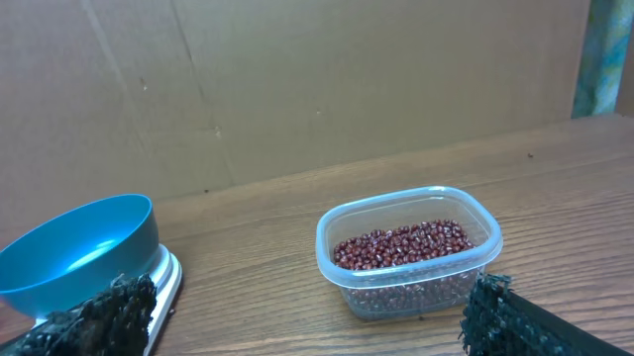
[request] What's the approach-axis offset to the white scale at [165, 271] from the fingertips in cm?
[reply] approximately 22.2 centimeters
[request] How far is the fingertip position from the blue bowl at [95, 243] in cm?
[reply] approximately 43.9 centimeters
[request] Relative to my fingertips, how far to the side is the white scale at [165, 271] in cm?
[reply] left 17.6 centimeters
